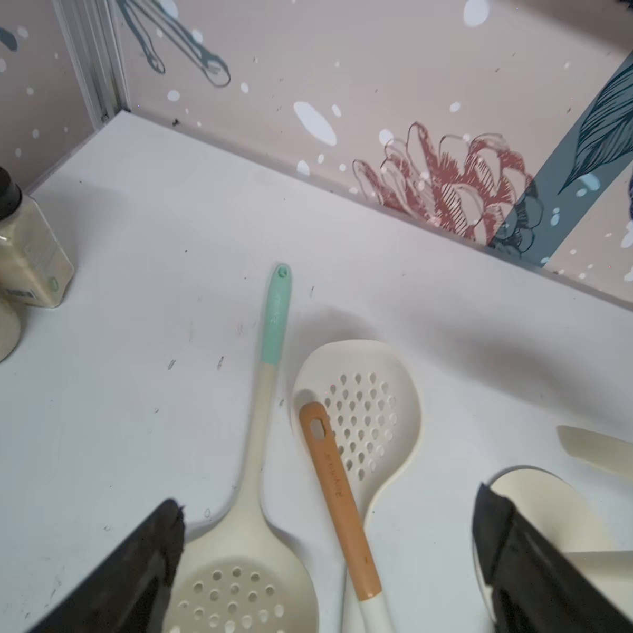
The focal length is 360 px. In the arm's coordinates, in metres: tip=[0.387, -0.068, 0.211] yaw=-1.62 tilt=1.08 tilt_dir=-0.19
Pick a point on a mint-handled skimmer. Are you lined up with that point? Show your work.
Mint-handled skimmer: at (265, 394)
Where the gripper would land, going straight down: (260, 545)
Gap right in the picture ≈ -0.007 m
Gap up in the picture ≈ 0.104 m
Picture right, in the arm's axes = (cos(yaw), sin(yaw)) = (cos(-1.62), sin(-1.62)) = (-0.049, -0.999)
Picture up, in the arm's axes = (-sin(yaw), cos(yaw)) = (0.999, -0.049)
Move = gap right * picture right + gap up * picture up = -0.007 * (-0.049, -0.999) + 0.104 * (0.999, -0.049) = (0.104, 0.002) m
Goal = tip + move = (0.387, -0.068) + (0.104, 0.002) = (0.491, -0.066) m
Length of the move = sqrt(0.104^2 + 0.002^2) = 0.104 m
Lined up (within 0.02 m)? 0.104 >= 0.02, so no
